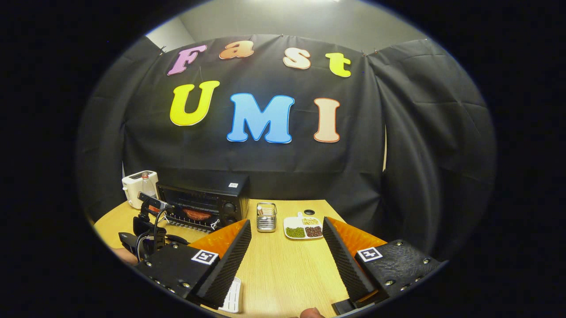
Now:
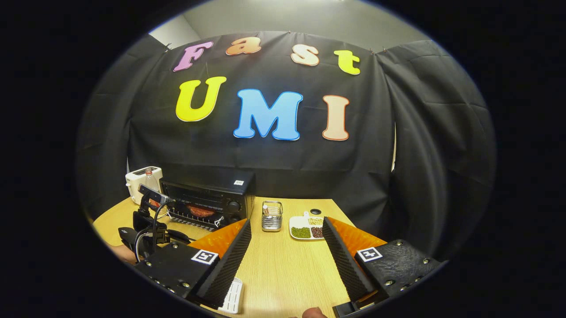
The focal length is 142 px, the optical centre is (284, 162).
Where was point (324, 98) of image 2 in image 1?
[315, 101]
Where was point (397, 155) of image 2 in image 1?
[388, 155]
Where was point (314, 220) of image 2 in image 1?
[307, 220]
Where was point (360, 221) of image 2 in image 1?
[353, 221]
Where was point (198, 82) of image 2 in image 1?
[192, 86]
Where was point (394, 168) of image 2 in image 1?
[385, 168]
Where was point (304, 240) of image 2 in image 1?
[299, 240]
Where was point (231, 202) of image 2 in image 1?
[226, 204]
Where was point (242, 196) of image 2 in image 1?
[236, 198]
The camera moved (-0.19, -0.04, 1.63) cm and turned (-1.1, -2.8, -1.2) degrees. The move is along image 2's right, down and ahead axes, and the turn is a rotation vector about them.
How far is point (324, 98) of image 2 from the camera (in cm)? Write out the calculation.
Match in image 1: (315, 101)
Lens distortion: too large to triangulate
Depth by eye ≈ 68.0 cm
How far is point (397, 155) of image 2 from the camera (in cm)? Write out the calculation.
Match in image 1: (388, 155)
Lens distortion: too large to triangulate
Depth by eye ≈ 65.2 cm
